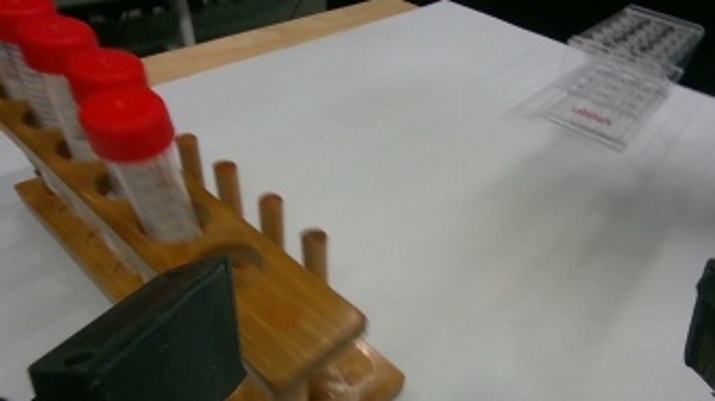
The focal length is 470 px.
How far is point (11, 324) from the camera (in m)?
0.219
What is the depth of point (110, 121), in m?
0.123
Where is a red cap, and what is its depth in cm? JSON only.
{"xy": [125, 123], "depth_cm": 12.3}
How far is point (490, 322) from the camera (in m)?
0.255
